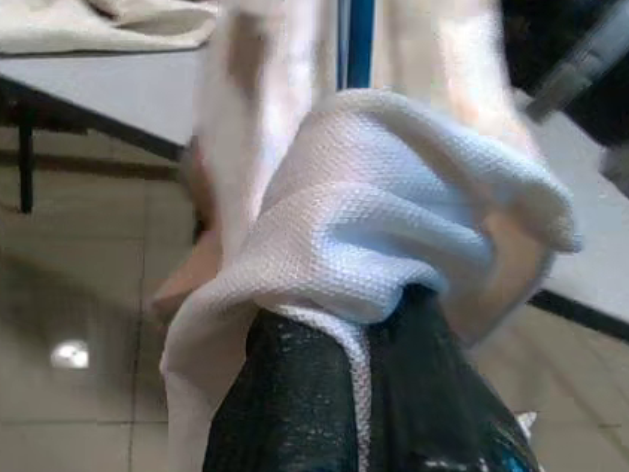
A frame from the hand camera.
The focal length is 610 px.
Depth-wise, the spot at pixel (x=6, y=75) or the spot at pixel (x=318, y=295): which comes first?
The spot at pixel (x=318, y=295)

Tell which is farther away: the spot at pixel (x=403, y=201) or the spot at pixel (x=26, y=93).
The spot at pixel (x=26, y=93)

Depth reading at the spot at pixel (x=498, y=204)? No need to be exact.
9 centimetres

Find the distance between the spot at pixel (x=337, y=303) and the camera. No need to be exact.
7 centimetres

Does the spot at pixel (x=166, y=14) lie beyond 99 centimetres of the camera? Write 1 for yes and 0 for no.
0

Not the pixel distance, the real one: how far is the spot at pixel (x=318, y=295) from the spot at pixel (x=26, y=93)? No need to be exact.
46 centimetres

